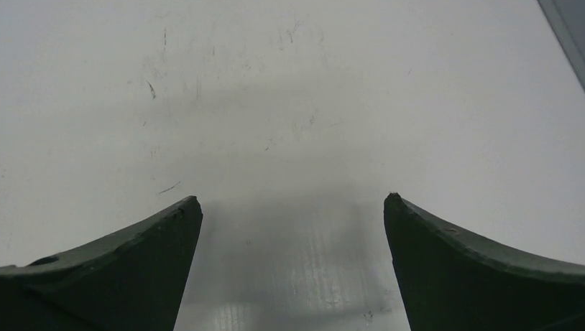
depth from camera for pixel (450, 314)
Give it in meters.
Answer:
0.086 meters
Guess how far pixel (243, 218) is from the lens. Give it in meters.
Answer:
0.180 meters
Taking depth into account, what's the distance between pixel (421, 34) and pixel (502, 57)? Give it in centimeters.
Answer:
6.1 centimeters
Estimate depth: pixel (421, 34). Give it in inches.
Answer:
8.9 inches
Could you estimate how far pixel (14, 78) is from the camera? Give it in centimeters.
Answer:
20.4 centimeters
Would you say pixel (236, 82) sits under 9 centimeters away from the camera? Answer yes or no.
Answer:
no
